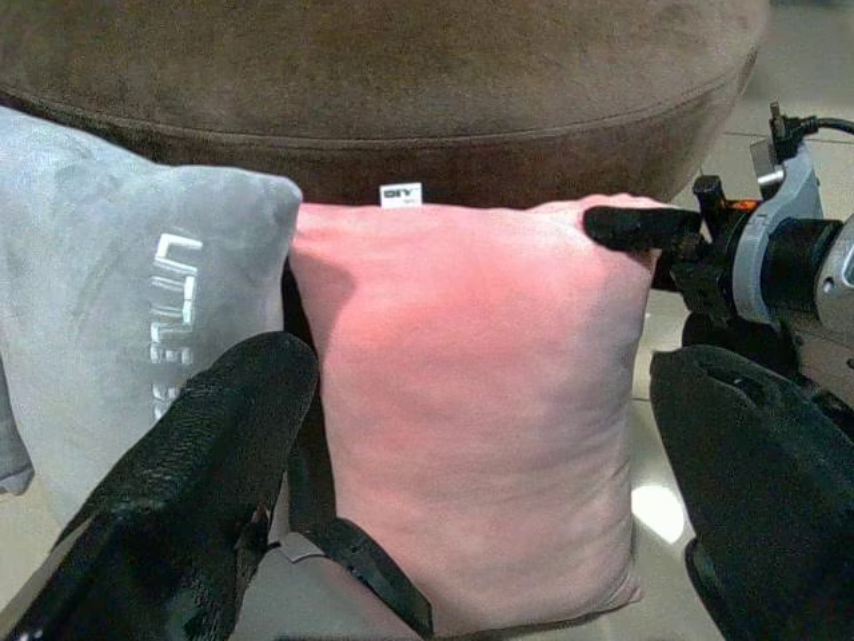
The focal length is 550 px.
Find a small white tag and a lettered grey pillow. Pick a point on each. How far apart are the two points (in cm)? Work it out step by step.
Small white tag: pixel (404, 194), depth ~ 37.6 cm
Lettered grey pillow: pixel (140, 266), depth ~ 28.9 cm
Offset in the image plane ~ 14.8 cm
Depth offset = 37.6 - 28.9 = 8.7 cm
Total distance = sqrt(offset in the image plane**2 + depth offset**2) = sqrt(14.8**2 + 8.7**2) = 17.2 cm
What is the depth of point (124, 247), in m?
0.289
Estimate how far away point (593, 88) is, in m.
0.363
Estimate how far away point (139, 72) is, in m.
0.352
